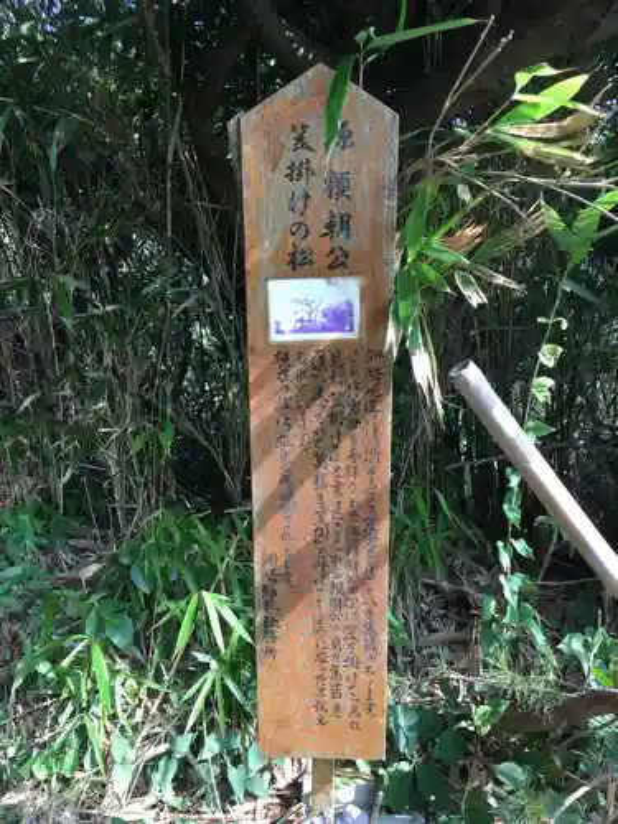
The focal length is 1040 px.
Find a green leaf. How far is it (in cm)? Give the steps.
Pixel: (417, 33)
Edge pixels: (366, 46), (478, 20)
Apparent size = √((478 − 366)² + (46 − 20)²) = 115 px
Physical size ≈ 16.6 cm
Depth = focal length × physical size / apparent size = 1040 × 16.6 / 115 = 150.1 cm
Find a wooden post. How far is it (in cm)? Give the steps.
Pixel: (320, 417)
Edge pixels: (320, 66), (325, 783)
Apparent size = √((325 − 320)² + (783 − 66)²) = 717 px
Physical size ≈ 124.2 cm
Depth = focal length × physical size / apparent size = 1040 × 124.2 / 717 = 180.2 cm
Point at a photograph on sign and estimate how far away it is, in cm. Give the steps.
Pixel: (313, 309)
Edge pixels: (269, 312), (360, 305)
Apparent size = √((360 − 269)² + (312 − 305)²) = 91 px
Physical size ≈ 15.3 cm
Depth = focal length × physical size / apparent size = 1040 × 15.3 / 91 = 174.9 cm
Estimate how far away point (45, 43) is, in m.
2.18
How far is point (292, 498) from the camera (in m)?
1.84
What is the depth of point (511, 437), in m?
1.66
